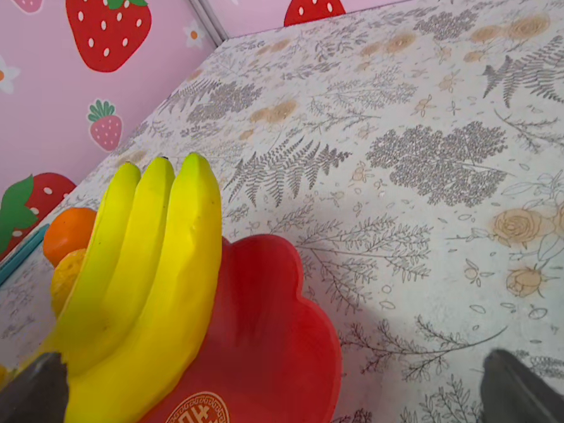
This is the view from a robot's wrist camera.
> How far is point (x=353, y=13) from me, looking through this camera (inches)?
approximately 27.7 in
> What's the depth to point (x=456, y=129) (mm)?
approximately 372 mm
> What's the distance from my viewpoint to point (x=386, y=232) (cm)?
approximately 33.6 cm
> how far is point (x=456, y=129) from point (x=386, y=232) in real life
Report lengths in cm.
approximately 11.6 cm
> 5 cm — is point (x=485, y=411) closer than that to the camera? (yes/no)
no
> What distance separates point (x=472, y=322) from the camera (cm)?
approximately 26.4 cm
